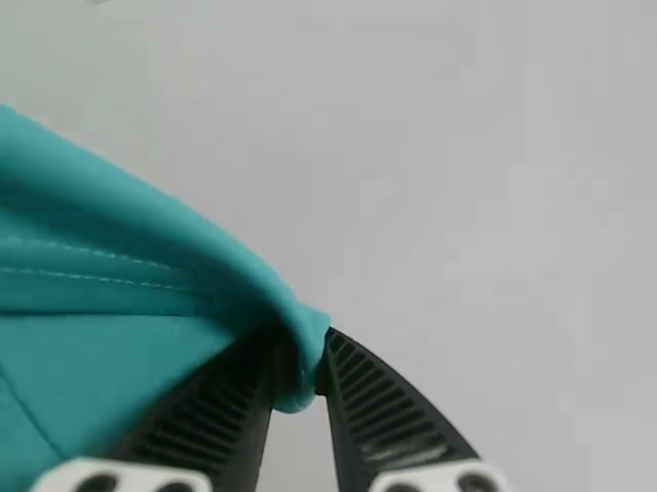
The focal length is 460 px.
[request] How far away from the viewer does the spot at (527,459) sit? Reply in plain English.
[reply] The camera is separated from the spot at (527,459) by 33.9 centimetres.
[request] In this picture, how far from the camera is the spot at (632,166)? Reply in plain English.
[reply] The spot at (632,166) has a depth from the camera of 36.5 centimetres.
[request] How far back from the lens is the spot at (619,362)? Reply in plain English.
[reply] From where the picture was taken, the spot at (619,362) is about 35.0 centimetres away.
